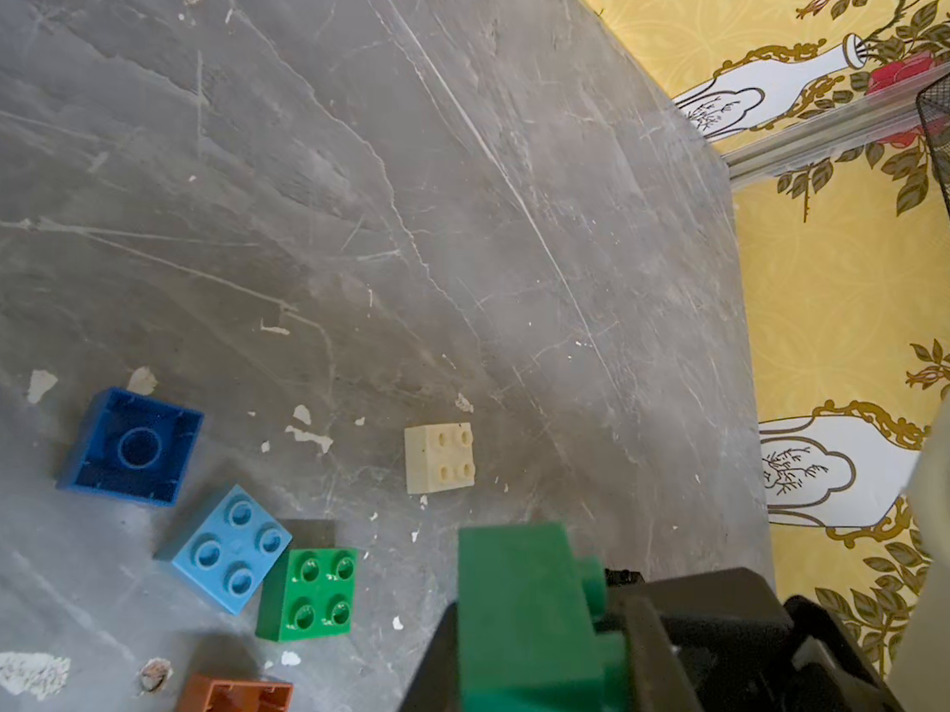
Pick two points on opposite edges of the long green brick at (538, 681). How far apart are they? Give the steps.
True span ≈ 2.2 cm
Opposite edges: (459, 682), (625, 680)
Apparent span = √((625 - 459)² + (682 - 680)²) = 166 px
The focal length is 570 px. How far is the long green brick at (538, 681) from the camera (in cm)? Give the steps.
Distance from the camera = focal length × true span / apparent span = 570 × 2.2 / 166 = 7.6 cm
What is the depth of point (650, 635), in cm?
8.4
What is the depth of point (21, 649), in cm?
17.9
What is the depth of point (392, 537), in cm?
28.7
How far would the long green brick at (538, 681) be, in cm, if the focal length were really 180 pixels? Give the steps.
Distance from the camera = focal length × true span / apparent span = 180 × 2.2 / 166 = 2.4 cm
